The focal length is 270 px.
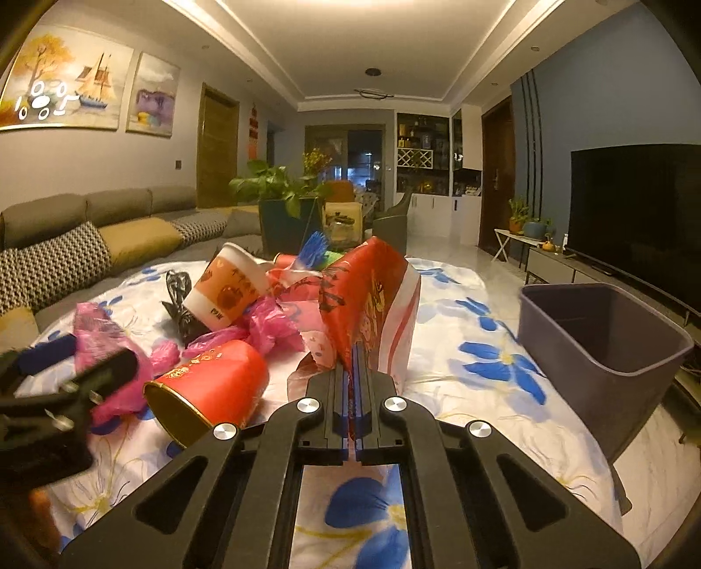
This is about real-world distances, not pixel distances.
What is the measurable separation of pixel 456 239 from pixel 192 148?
13.605ft

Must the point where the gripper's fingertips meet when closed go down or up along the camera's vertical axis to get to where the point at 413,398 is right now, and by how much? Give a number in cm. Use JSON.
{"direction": "down", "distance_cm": 4.7}

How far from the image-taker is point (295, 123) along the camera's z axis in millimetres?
4468

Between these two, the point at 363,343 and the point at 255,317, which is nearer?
the point at 363,343

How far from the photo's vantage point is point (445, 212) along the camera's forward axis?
461.0 cm

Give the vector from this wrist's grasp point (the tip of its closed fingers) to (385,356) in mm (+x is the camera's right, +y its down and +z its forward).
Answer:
(18, 2, 19)

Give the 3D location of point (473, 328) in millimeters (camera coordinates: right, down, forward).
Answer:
(142, 46, 288)

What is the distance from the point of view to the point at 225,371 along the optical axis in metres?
0.171

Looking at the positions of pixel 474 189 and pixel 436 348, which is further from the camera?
pixel 474 189

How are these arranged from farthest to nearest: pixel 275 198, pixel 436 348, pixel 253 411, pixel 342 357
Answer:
1. pixel 275 198
2. pixel 436 348
3. pixel 253 411
4. pixel 342 357

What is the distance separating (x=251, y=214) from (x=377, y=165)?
3.250 m

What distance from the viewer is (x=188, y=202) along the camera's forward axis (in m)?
2.085

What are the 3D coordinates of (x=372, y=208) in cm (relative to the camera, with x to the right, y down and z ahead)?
(29.9, -106.7, 355.7)

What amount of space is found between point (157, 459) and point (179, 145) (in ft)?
9.415

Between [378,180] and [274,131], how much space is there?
220.4 cm

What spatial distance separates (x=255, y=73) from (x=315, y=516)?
391.9 centimetres

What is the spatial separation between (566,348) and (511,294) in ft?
6.873

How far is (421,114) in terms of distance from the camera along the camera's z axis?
4.095m

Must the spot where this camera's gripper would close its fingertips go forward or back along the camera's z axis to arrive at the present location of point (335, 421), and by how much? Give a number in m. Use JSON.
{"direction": "back", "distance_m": 0.053}

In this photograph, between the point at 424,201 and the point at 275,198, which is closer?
the point at 275,198

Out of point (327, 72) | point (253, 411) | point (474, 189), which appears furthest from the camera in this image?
point (474, 189)

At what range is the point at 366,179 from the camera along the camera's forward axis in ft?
15.573

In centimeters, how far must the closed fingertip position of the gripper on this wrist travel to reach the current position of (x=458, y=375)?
12.5

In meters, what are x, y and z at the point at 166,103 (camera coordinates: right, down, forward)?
(-1.685, -1.696, 1.611)

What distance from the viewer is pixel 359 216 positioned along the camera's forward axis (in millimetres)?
2187

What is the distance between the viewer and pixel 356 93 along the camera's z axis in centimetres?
386.4

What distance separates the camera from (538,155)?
7.001ft
